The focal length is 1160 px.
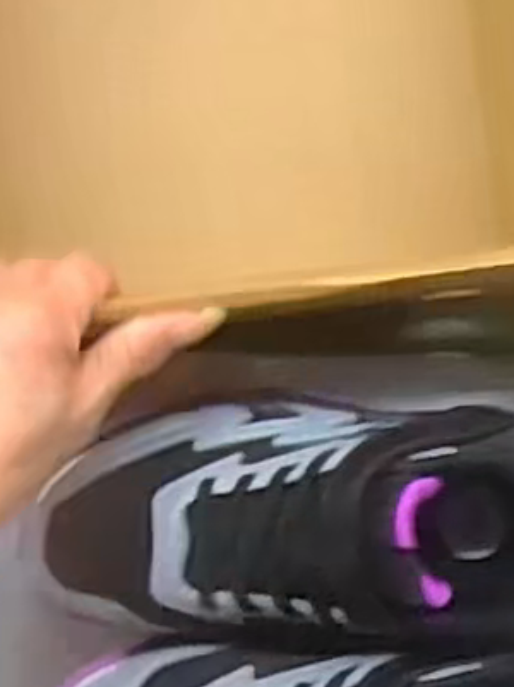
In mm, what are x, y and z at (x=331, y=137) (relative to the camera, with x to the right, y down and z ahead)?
(35, -95, 536)

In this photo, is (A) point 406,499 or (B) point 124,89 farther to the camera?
(B) point 124,89

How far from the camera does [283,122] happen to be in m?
0.535

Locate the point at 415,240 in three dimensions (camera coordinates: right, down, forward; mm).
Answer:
(73, -47, 531)

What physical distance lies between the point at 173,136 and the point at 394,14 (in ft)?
0.385

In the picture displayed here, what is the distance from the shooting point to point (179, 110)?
525 millimetres

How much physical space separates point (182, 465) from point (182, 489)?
0.039ft

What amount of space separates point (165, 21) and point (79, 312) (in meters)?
0.188

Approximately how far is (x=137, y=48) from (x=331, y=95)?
0.299ft

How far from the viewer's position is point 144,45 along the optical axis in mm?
522

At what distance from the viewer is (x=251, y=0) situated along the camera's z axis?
0.533 meters

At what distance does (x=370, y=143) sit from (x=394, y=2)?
0.065m

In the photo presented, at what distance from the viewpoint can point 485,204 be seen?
0.531 metres

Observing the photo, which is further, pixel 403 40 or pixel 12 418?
pixel 403 40

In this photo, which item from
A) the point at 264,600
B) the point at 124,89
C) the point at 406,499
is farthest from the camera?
the point at 124,89

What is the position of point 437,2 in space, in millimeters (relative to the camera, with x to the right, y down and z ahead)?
(83, -157, 534)

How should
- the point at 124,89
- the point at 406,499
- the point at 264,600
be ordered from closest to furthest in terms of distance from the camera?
the point at 406,499, the point at 264,600, the point at 124,89

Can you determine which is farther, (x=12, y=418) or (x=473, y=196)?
(x=473, y=196)

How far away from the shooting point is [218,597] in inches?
16.09

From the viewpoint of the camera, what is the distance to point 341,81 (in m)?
0.538

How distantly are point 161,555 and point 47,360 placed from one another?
3.50 inches

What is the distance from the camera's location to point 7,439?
1.215 ft

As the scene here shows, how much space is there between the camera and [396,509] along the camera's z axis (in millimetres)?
348
